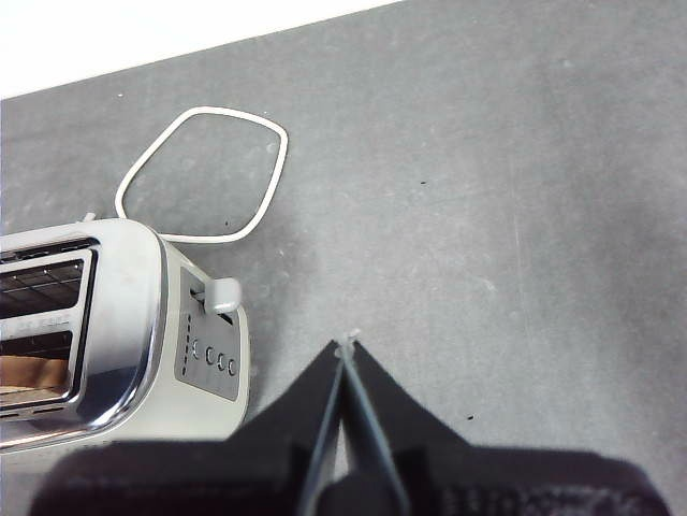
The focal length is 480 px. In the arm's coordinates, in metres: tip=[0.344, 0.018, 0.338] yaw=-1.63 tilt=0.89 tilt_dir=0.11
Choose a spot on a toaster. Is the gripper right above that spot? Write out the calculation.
Toaster: pixel (119, 334)
Going straight down, the gripper lands at: (423, 466)
Offset right in the image ≈ -0.176 m
Offset up in the image ≈ 0.063 m
Image right, in the arm's axes = (cos(yaw), sin(yaw)) = (cos(-1.63), sin(-1.63)) = (-0.059, -0.998)
Image up, in the arm's axes = (-sin(yaw), cos(yaw)) = (0.998, -0.059)
Move = offset right × image right + offset up × image up = -0.176 × (-0.059, -0.998) + 0.063 × (0.998, -0.059) = (0.073, 0.172) m
Target = tip + move = (0.344, 0.018) + (0.073, 0.172) = (0.417, 0.190) m
Distance to move = √(0.073² + 0.172²) = 0.187 m
Lined up (within 0.02 m)? 0.187 ≥ 0.02, so no
